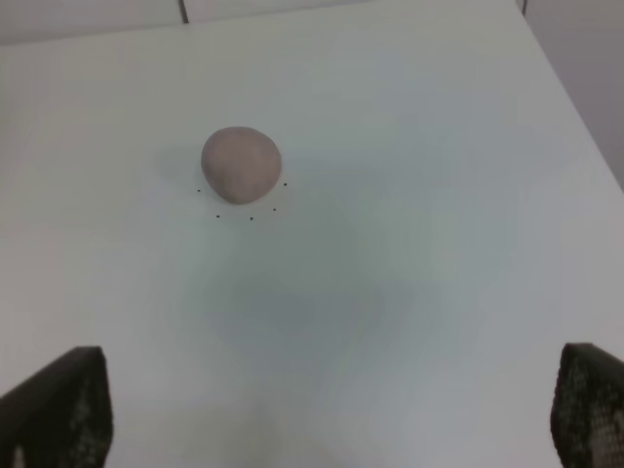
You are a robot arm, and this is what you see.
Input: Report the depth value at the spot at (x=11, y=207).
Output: 52.6 cm from the camera.
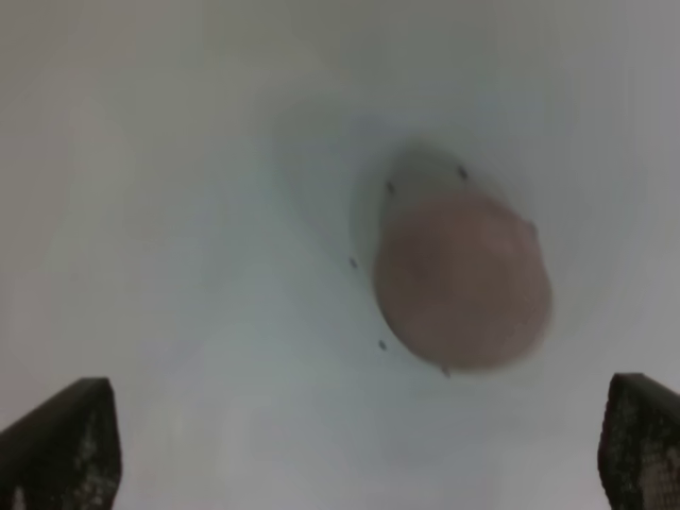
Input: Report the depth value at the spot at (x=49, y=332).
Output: 27.7 cm from the camera.
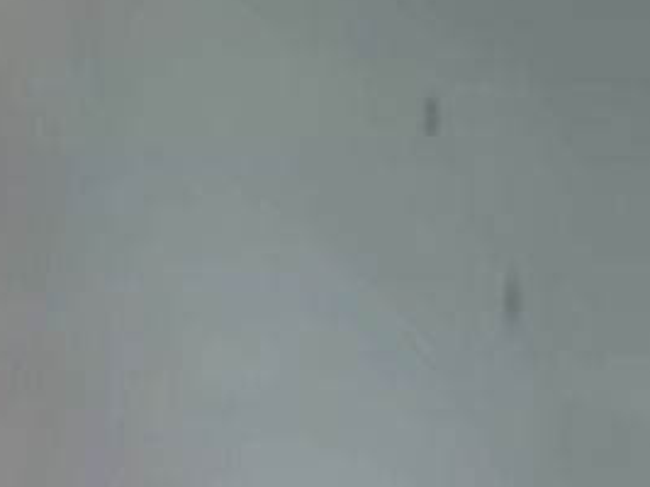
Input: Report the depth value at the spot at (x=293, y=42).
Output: 23.7 cm from the camera.
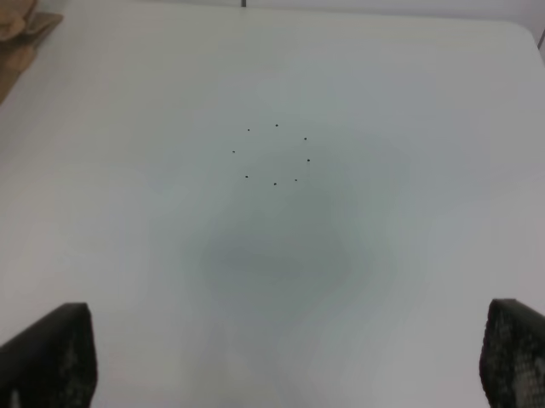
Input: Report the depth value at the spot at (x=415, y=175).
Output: 52.0 cm from the camera.
